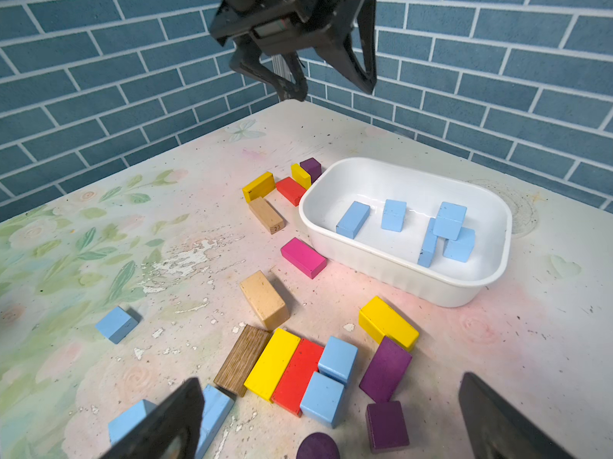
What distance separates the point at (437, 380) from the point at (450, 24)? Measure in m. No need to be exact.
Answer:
0.51
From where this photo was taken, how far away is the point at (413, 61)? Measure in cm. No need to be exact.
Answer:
50
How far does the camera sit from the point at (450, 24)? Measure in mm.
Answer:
433
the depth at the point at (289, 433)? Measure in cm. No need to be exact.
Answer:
23
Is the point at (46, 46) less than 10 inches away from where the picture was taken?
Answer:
No.
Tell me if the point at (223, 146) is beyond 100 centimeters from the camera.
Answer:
No.
